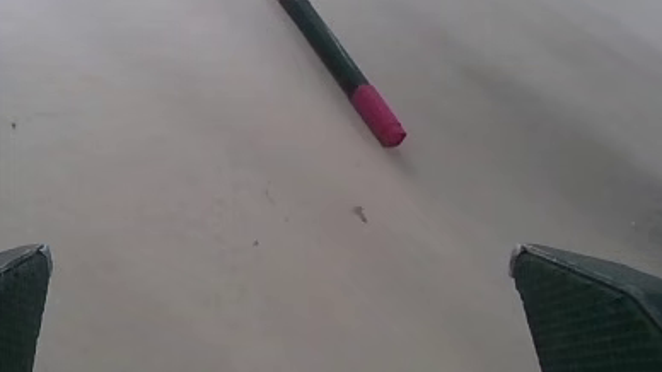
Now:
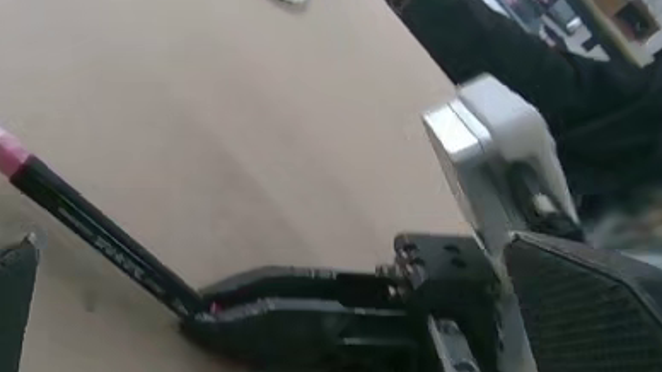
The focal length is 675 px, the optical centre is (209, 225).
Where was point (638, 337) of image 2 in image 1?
on the gripper
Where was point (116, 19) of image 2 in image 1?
out of view
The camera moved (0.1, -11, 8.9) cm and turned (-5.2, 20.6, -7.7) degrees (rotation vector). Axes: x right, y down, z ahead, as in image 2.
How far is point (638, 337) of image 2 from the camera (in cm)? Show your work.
In image 1: it moves with the camera, so can't triangulate
Estimated depth: about 7.1 cm
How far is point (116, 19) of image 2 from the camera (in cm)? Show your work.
In image 1: out of view, so can't triangulate
Estimated depth: about 31.7 cm
